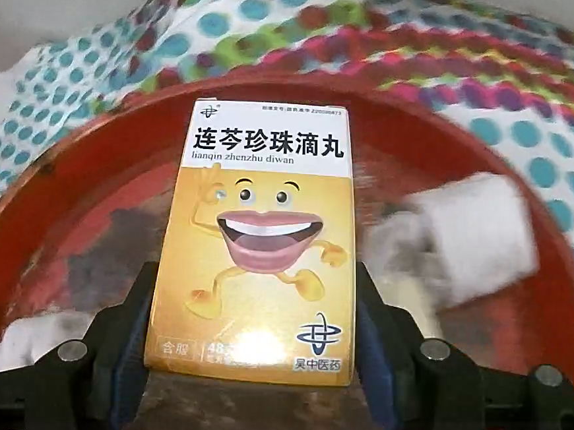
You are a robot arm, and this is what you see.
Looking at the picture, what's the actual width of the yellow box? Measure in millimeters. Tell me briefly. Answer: 50 mm wide.
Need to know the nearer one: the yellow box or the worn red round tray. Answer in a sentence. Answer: The yellow box is nearer the lens.
